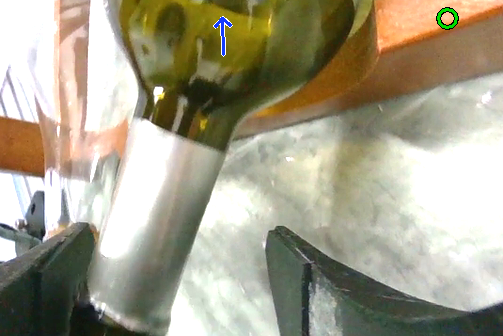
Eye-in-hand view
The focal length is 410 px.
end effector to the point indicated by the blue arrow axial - 1.3 cm
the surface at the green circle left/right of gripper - right
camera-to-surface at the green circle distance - 8.7 cm
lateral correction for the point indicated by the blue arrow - right
